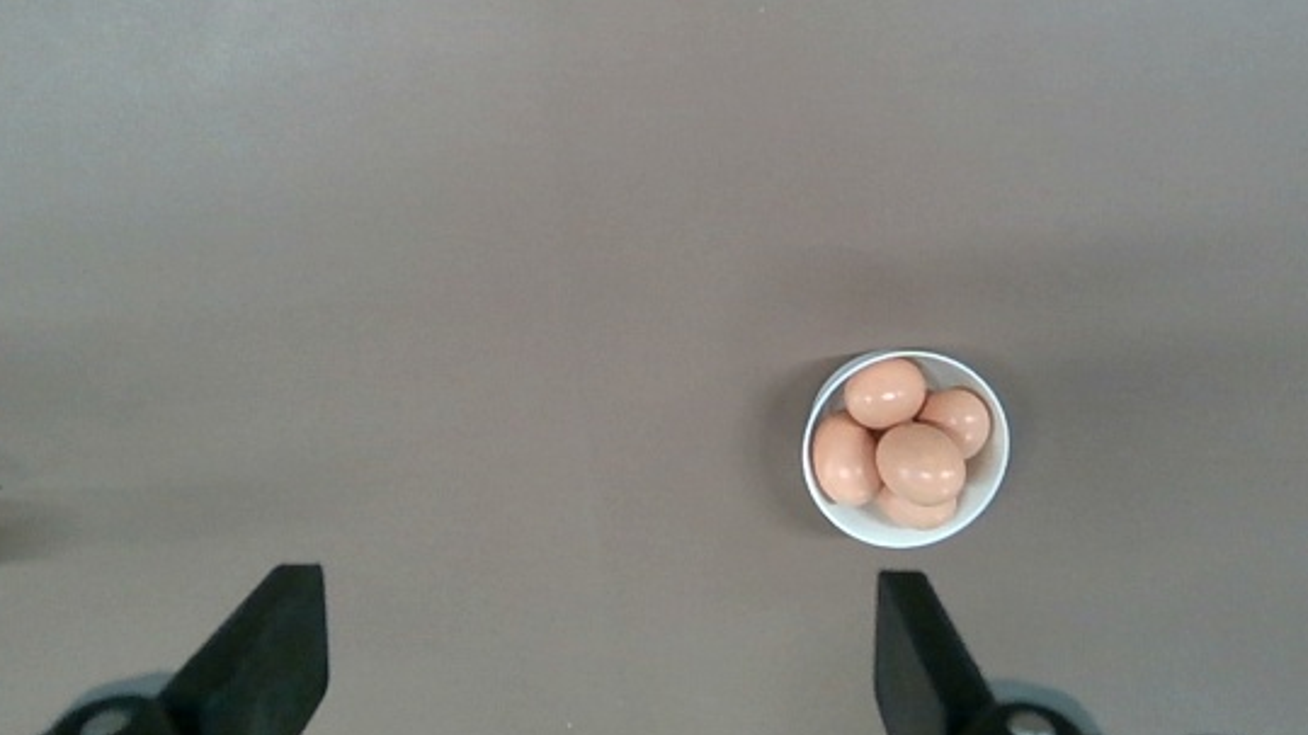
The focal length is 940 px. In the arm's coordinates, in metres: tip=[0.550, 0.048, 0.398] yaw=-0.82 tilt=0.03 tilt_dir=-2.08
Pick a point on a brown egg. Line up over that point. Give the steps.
Brown egg: pixel (920, 462)
Where the gripper would land: (640, 255)
Gap right in the picture ≈ 0.152 m
Gap up in the picture ≈ -0.106 m
Picture right, in the arm's axes = (cos(yaw), sin(yaw)) = (cos(-0.82), sin(-0.82)) = (0.682, -0.731)
Picture up, in the arm's axes = (-sin(yaw), cos(yaw)) = (0.731, 0.682)
Move = gap right × picture right + gap up × picture up = 0.152 × (0.682, -0.731) + (-0.106) × (0.731, 0.682) = (0.026, -0.183) m
New position = tip + move = (0.550, 0.048) + (0.026, -0.183) = (0.576, -0.135) m
Length of the move = √(0.026² + (-0.183)²) = 0.185 m
Lined up already (within 0.02 m)? 0.185 ≥ 0.02, so no
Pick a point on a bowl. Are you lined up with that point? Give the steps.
Bowl: pixel (867, 525)
Where the gripper would land: (640, 255)
Gap right in the picture ≈ 0.130 m
Gap up in the picture ≈ -0.155 m
Picture right, in the arm's axes = (cos(yaw), sin(yaw)) = (cos(-0.82), sin(-0.82)) = (0.682, -0.731)
Picture up, in the arm's axes = (-sin(yaw), cos(yaw)) = (0.731, 0.682)
Move = gap right × picture right + gap up × picture up = 0.130 × (0.682, -0.731) + (-0.155) × (0.731, 0.682) = (-0.025, -0.201) m
New position = tip + move = (0.550, 0.048) + (-0.025, -0.201) = (0.525, -0.153) m
Length of the move = √((-0.025)² + (-0.201)²) = 0.203 m
Lined up (within 0.02 m)? 0.203 ≥ 0.02, so no
